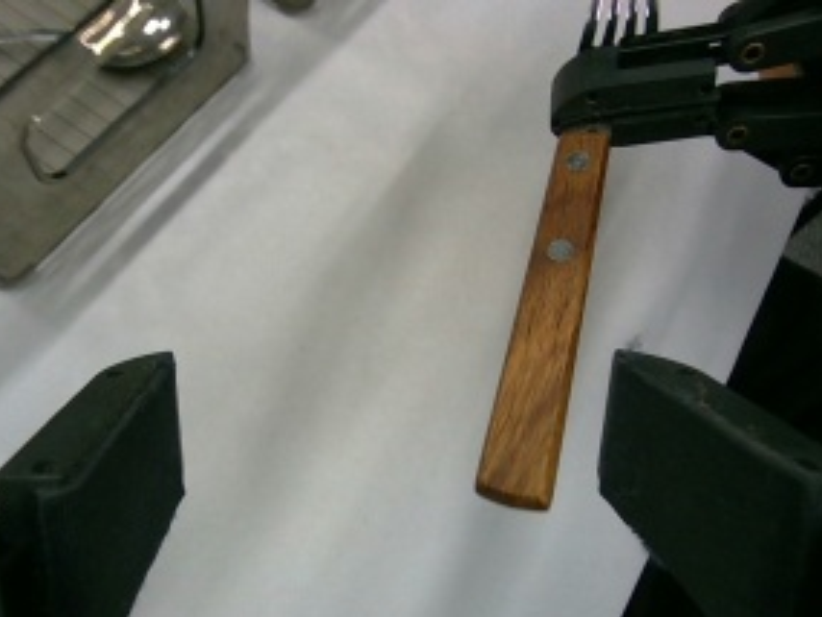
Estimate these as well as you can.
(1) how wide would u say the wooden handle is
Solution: 14 mm.
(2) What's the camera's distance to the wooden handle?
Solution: 129 mm.
